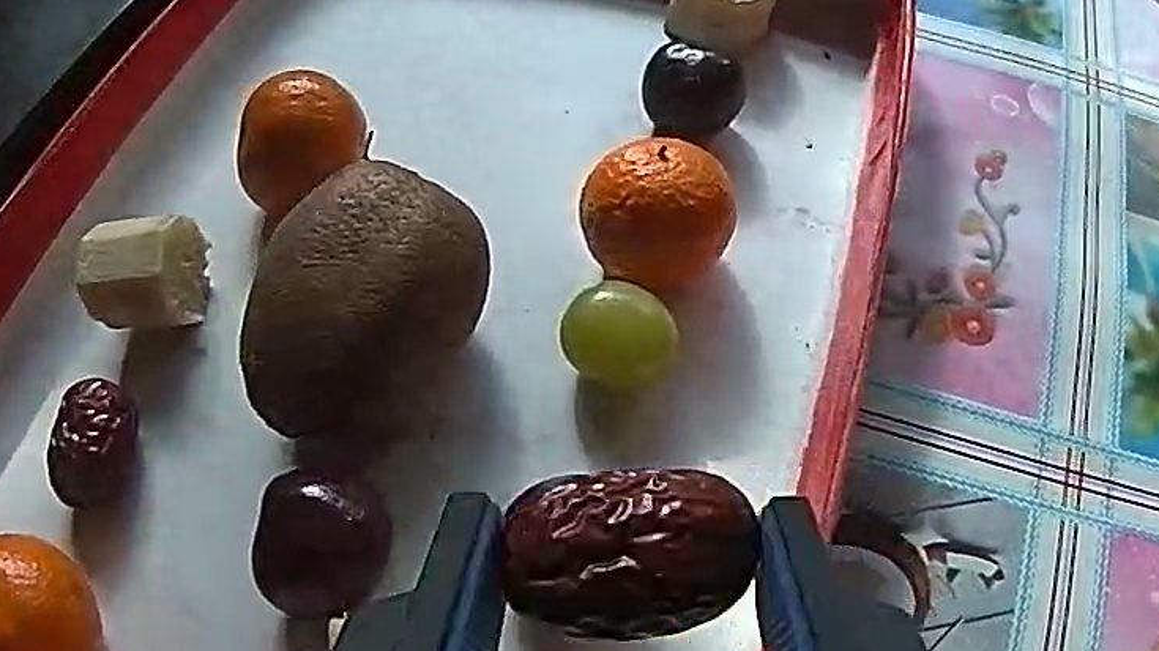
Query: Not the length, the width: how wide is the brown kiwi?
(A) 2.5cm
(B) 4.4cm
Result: (B) 4.4cm
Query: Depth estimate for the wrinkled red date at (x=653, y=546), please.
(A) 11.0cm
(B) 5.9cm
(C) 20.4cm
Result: (A) 11.0cm
